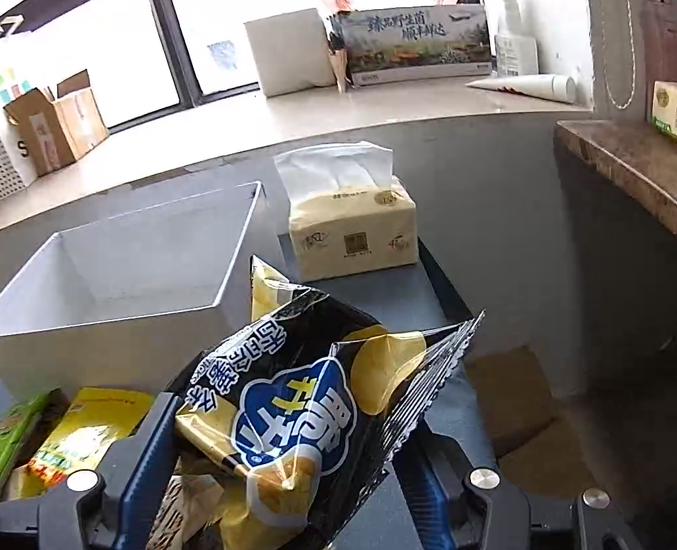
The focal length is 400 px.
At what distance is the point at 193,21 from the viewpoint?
0.844 m

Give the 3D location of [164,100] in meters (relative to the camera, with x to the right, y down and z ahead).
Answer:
(-0.458, -0.487, 0.957)

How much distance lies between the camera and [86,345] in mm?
263

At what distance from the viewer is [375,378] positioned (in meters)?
0.106

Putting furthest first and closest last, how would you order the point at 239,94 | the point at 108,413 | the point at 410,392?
the point at 239,94 > the point at 108,413 > the point at 410,392

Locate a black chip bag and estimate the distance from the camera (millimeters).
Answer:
[314, 421], 93 millimeters

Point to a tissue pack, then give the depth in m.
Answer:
(353, 231), 0.421 m

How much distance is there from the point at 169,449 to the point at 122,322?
19.5cm

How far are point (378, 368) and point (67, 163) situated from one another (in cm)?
95.2

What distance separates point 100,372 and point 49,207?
0.396 m

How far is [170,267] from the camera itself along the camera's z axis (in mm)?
458

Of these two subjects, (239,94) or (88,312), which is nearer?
(88,312)

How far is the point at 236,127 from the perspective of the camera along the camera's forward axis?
61.9 centimetres

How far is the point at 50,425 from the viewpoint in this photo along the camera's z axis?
0.928 ft

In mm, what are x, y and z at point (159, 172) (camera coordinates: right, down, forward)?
(-240, -144, 500)

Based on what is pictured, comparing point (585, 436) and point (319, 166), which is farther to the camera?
point (585, 436)

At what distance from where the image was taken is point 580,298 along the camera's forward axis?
0.682 m

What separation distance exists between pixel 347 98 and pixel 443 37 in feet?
0.839

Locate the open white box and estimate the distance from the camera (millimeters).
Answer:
(130, 270), 461 millimeters

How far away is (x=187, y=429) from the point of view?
3.63 inches
